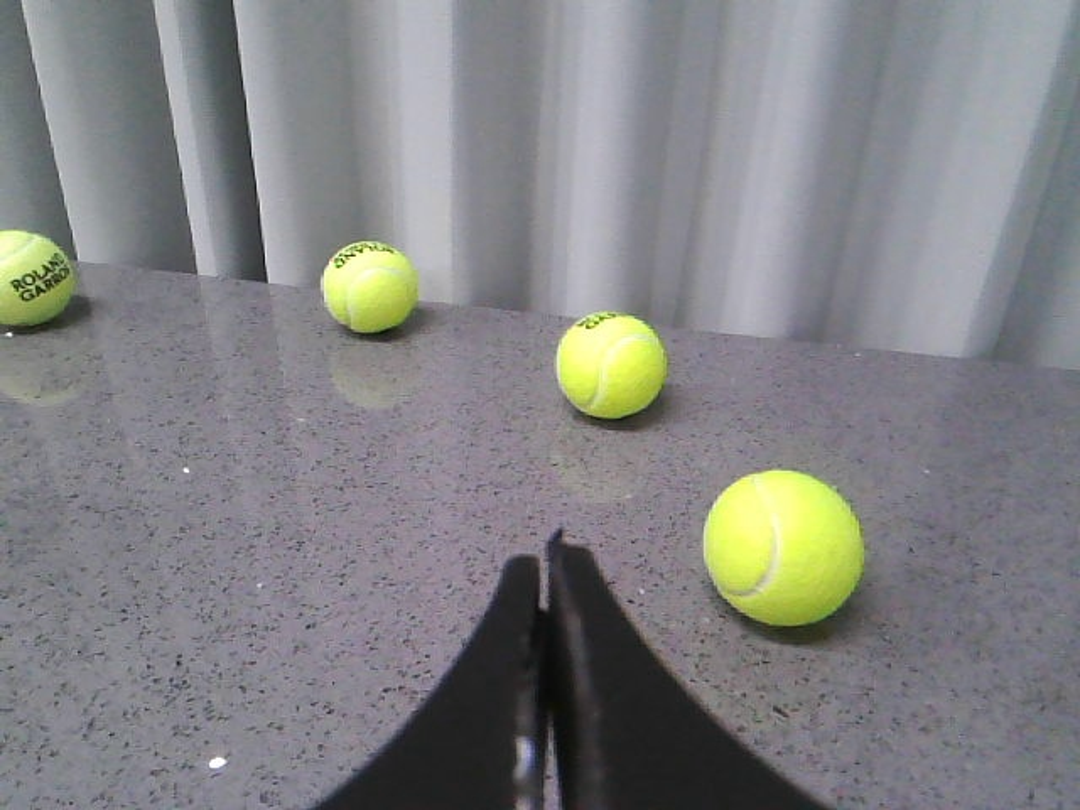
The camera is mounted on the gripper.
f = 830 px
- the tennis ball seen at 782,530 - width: 6.5 centimetres
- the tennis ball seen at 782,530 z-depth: 34.6 centimetres
